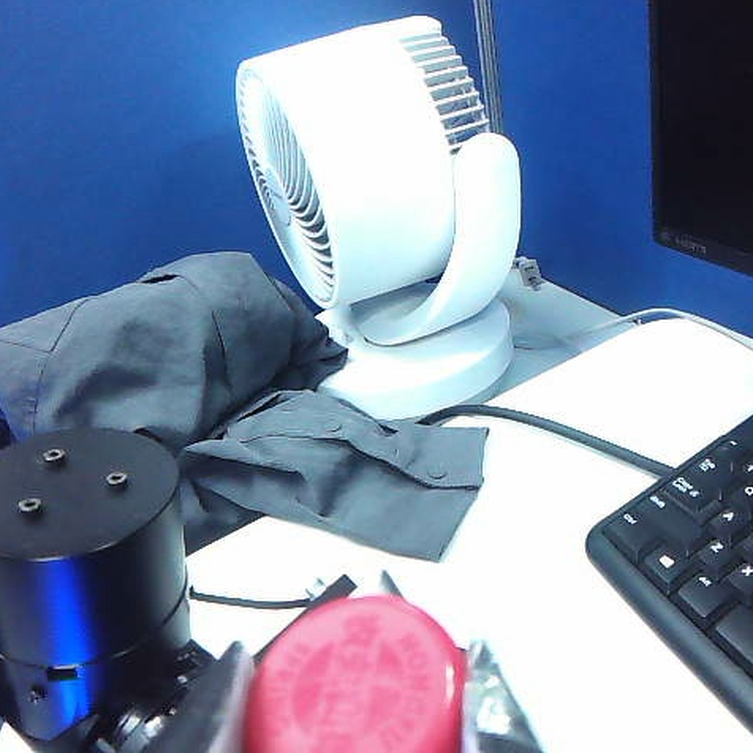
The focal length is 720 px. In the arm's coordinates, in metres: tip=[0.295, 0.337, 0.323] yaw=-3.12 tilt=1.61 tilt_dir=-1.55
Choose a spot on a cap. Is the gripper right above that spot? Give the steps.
Cap: pixel (355, 679)
Spot straight below the gripper: (356, 651)
Error right in the picture: about 0.000 m
Error up in the picture: about -0.005 m
Picture right, in the arm's axes = (cos(yaw), sin(yaw)) = (cos(-3.12), sin(-3.12)) = (-1.000, -0.022)
Picture up, in the arm's axes = (-sin(yaw), cos(yaw)) = (0.022, -1.000)
Move = error right * picture right + error up * picture up = 0.000 * (-1.000, -0.022) + (-0.005) * (0.022, -1.000) = (0.000, 0.005) m
Target = tip + move = (0.295, 0.337) + (0.000, 0.005) = (0.295, 0.342) m
Distance to move = sqrt(0.000^2 + 0.005^2) = 0.005 m
Lined up (within 0.02 m)? 0.005 < 0.02, so yes
